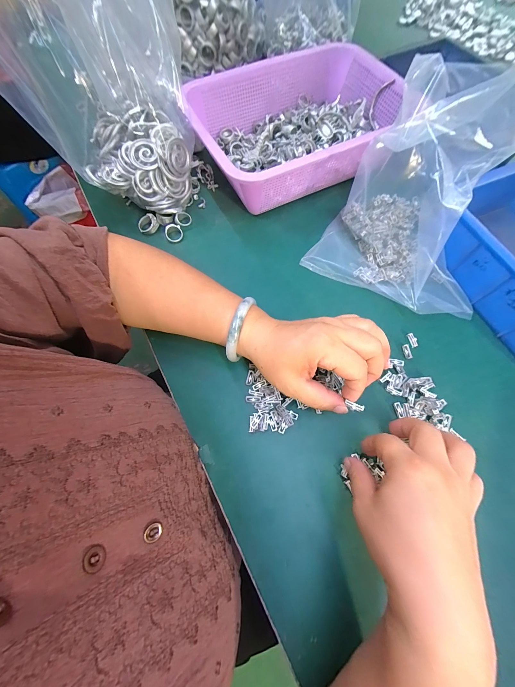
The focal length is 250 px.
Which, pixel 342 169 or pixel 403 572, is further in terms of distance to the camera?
pixel 342 169

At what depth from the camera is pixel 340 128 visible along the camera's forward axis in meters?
0.36

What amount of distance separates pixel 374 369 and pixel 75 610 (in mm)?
242

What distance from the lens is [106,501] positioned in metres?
0.17

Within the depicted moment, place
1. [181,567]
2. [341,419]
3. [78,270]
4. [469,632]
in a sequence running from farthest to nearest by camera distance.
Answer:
[341,419] > [78,270] > [181,567] > [469,632]

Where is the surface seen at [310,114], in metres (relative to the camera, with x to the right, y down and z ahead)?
(0.081, -0.347, 0.376)

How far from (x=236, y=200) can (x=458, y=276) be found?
32.3 cm

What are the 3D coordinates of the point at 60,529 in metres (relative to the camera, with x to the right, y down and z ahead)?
(-0.115, 0.108, 0.144)

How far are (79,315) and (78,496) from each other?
14.3cm

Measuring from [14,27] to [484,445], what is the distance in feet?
1.88

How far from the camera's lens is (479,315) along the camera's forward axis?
0.992 ft

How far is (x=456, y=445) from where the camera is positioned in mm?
192

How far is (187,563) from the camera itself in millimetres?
184

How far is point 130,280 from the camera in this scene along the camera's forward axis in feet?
0.80

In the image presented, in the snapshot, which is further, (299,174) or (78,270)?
(299,174)

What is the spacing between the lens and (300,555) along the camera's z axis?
222 mm

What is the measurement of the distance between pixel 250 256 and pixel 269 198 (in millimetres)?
81

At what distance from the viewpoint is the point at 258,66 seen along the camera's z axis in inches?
14.37

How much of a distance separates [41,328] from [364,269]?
1.139 ft

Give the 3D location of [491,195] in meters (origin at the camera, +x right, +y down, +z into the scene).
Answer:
(0.304, -0.192, 0.322)

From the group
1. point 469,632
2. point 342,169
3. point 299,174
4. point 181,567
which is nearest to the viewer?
point 469,632

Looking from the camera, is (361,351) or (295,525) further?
(295,525)

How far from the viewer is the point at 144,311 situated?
251 millimetres
